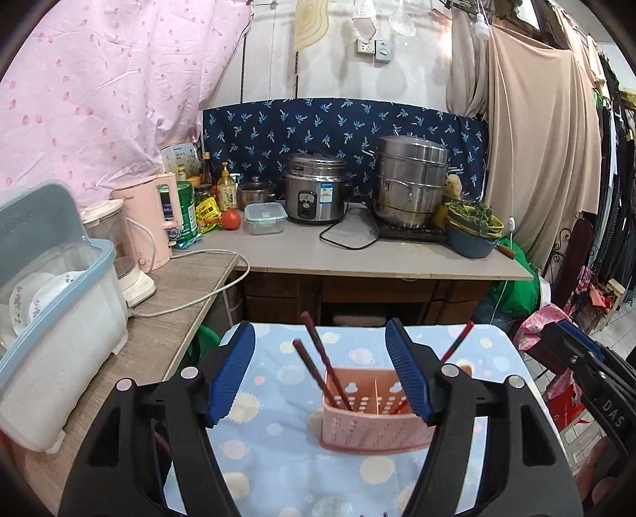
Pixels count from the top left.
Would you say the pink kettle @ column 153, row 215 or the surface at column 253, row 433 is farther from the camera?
pink kettle @ column 153, row 215
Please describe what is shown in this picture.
The picture shows a home kitchen area with cooking appliances and containers on counters, a table with a polka-dot covering in the foreground, curtains and hanging clothes around the room, and black-and-blue grippers at the lower edge.
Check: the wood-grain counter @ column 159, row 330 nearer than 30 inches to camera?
yes
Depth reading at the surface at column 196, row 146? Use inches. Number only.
41.0
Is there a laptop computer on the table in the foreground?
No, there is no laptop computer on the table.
